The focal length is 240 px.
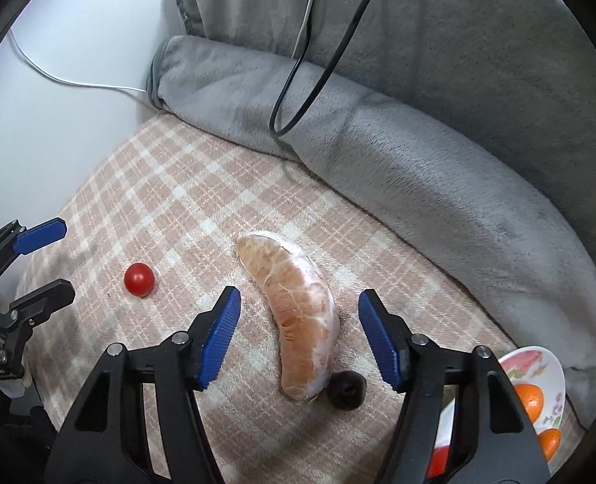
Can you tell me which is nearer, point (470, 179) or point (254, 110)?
point (470, 179)

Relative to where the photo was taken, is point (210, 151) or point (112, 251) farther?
point (210, 151)

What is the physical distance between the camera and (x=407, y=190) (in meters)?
0.13

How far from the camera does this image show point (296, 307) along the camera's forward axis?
0.12m

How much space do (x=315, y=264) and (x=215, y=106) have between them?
0.18m

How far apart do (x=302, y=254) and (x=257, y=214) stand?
0.187 feet

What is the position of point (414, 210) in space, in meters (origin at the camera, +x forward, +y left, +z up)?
(0.133, -0.072, 0.019)

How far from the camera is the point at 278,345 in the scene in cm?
13.5

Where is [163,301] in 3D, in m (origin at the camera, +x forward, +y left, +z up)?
(0.148, 0.097, -0.044)

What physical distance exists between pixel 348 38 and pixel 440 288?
0.16 meters

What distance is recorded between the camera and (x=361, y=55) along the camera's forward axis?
0.12 meters

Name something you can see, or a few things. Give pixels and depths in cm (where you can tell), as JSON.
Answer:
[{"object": "grey blanket", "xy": [429, 151], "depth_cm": 11.2}, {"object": "peeled citrus segment", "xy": [301, 316], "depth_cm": 12.2}, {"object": "plate", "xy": [554, 373]}, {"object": "black cable", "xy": [319, 83]}, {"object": "small dark fruit", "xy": [346, 392], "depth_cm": 10.5}]

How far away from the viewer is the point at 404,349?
0.07 metres

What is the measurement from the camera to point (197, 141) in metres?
0.21

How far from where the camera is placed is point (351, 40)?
118 mm

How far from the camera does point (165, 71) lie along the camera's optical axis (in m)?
0.20

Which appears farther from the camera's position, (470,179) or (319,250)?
(319,250)

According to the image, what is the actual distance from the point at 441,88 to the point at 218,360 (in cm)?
18.7
